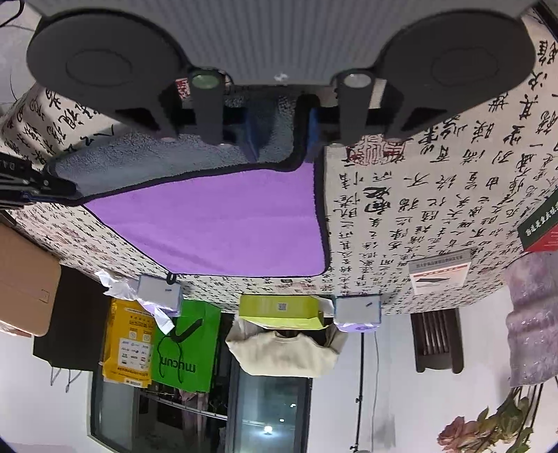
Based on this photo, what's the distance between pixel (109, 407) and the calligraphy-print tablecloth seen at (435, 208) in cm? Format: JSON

{"answer_cm": 325.7}

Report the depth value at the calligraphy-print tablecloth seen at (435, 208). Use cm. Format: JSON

{"answer_cm": 22.6}

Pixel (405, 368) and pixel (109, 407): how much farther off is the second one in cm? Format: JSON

{"answer_cm": 56.8}

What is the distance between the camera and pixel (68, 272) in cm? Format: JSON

{"answer_cm": 58.3}

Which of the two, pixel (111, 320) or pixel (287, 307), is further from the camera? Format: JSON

{"answer": "pixel (111, 320)"}

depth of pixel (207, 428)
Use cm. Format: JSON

{"answer_cm": 247.6}

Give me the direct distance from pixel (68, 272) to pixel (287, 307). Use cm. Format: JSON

{"answer_cm": 65.7}

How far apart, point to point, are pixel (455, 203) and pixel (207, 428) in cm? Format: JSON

{"answer_cm": 369.4}

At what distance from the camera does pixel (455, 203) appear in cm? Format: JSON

{"answer_cm": 21.4}

